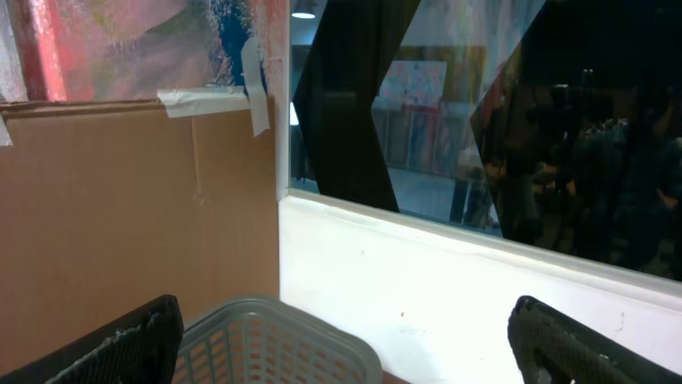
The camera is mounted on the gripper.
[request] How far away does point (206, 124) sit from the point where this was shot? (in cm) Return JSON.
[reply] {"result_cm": 63.2}
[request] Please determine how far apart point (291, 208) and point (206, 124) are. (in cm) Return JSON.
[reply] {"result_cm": 29.9}
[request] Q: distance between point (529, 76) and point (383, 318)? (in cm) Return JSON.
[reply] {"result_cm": 56.6}
